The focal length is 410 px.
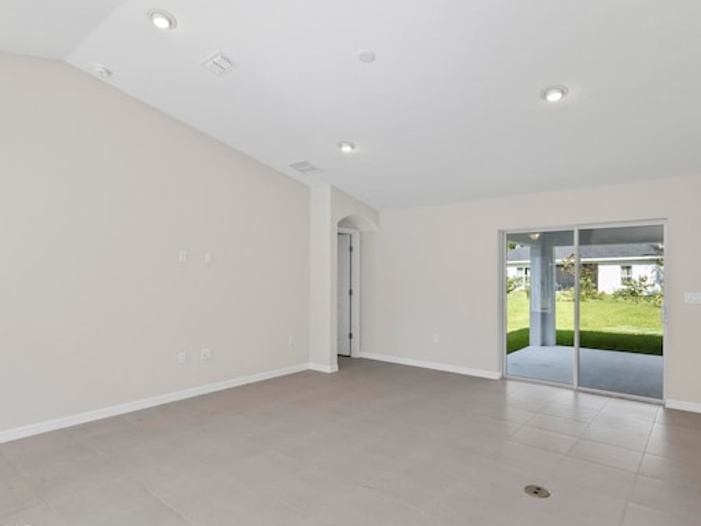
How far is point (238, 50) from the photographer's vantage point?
353cm

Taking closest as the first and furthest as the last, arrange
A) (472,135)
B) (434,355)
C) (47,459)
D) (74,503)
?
(74,503)
(47,459)
(472,135)
(434,355)

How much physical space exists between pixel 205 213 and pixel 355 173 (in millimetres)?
2031

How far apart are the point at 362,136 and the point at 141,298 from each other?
3.02 meters

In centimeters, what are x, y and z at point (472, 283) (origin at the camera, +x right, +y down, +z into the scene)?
(178, 30, 592)

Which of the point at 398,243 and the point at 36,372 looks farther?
the point at 398,243

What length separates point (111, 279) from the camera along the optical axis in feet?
14.2

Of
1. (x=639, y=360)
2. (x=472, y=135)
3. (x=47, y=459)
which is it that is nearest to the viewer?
(x=47, y=459)

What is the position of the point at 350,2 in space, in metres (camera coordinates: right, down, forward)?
(0.00, -1.79, 2.84)

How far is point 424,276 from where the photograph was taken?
646cm

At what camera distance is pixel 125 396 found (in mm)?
4415

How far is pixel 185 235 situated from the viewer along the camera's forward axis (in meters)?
4.94

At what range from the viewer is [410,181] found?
5653 mm

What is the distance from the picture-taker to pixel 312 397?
193 inches

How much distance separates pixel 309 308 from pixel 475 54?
4.31m

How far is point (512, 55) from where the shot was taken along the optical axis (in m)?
3.05

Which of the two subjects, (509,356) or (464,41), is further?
(509,356)

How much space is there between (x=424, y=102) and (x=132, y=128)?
10.2 ft

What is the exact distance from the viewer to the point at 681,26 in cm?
256

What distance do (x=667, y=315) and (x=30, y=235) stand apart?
6528mm

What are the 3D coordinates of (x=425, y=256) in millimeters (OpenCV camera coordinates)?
(1196, -109, 6441)

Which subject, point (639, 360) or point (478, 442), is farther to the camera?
point (639, 360)

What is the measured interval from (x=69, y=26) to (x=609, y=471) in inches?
218
